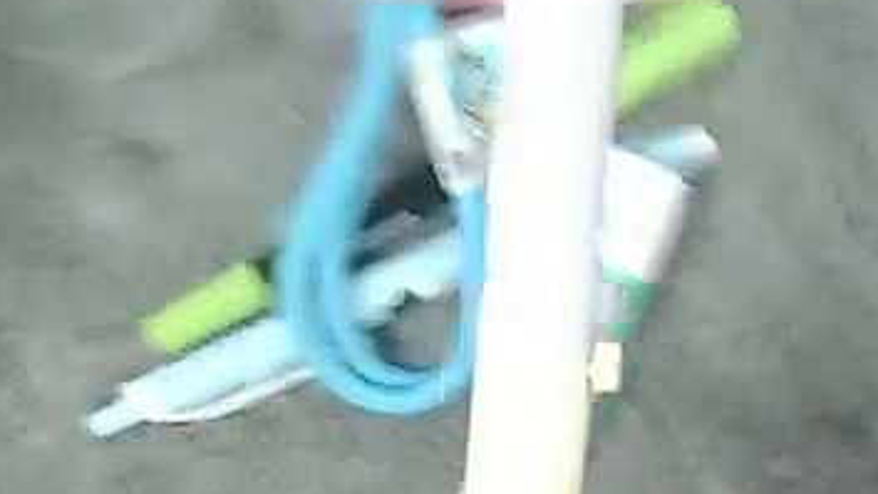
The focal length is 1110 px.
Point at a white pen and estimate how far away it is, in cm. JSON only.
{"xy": [536, 182], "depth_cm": 12.7}
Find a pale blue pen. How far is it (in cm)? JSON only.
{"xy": [192, 386], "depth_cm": 22.9}
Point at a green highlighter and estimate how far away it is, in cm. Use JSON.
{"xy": [663, 50], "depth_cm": 23.6}
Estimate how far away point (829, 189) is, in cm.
25.3
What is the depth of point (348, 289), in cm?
23.2
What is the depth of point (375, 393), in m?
0.24
